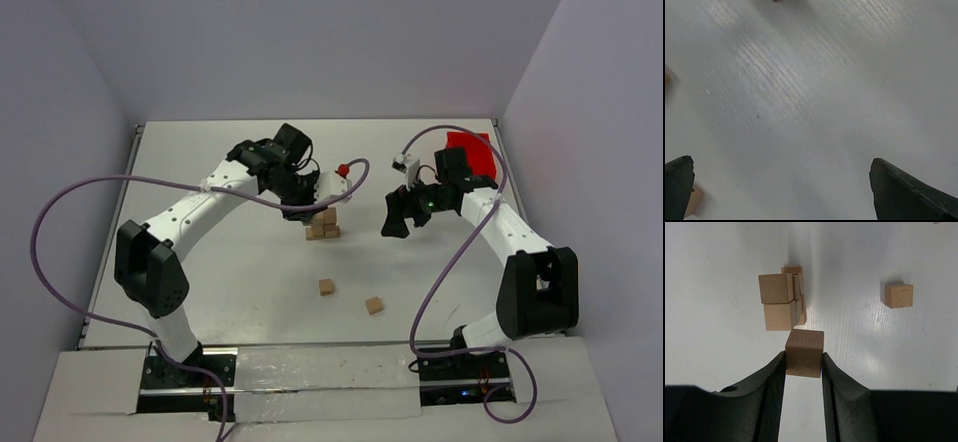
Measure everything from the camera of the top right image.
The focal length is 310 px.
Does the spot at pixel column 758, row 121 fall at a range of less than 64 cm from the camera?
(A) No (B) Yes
B
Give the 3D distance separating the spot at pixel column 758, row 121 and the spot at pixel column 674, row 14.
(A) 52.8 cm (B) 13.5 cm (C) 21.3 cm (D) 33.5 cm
B
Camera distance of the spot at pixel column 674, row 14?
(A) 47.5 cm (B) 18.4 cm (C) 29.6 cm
C
